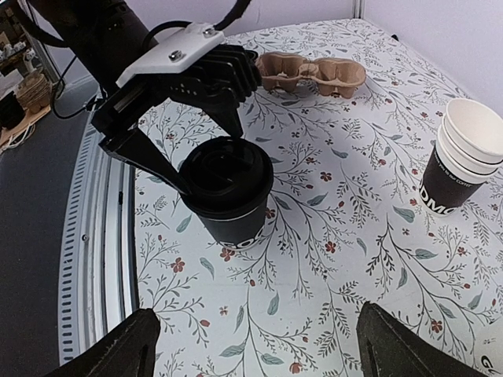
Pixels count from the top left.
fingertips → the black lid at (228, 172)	15.8 cm
